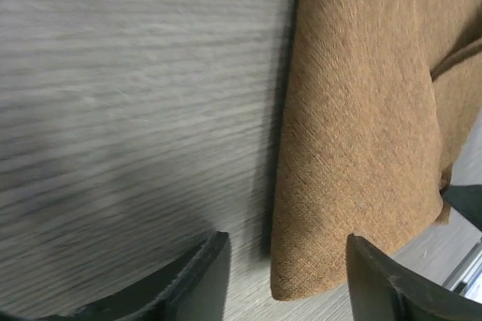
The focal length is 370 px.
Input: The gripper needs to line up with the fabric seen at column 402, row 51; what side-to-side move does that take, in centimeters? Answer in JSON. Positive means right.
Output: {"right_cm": 6.0}
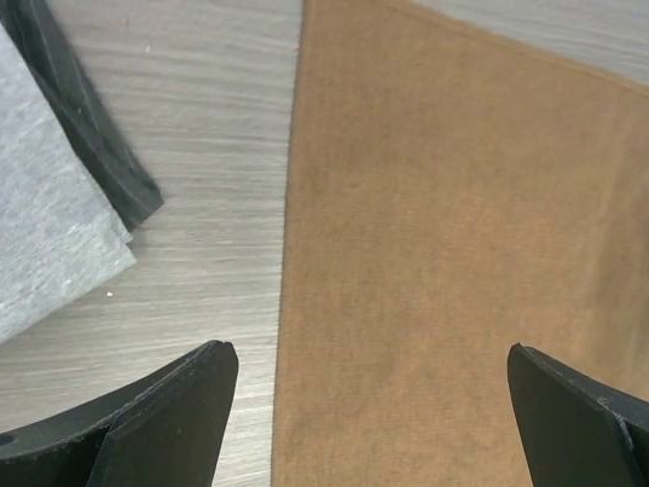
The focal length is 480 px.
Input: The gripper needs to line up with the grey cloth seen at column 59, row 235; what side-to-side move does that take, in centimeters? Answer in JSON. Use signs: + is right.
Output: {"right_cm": -17.3}
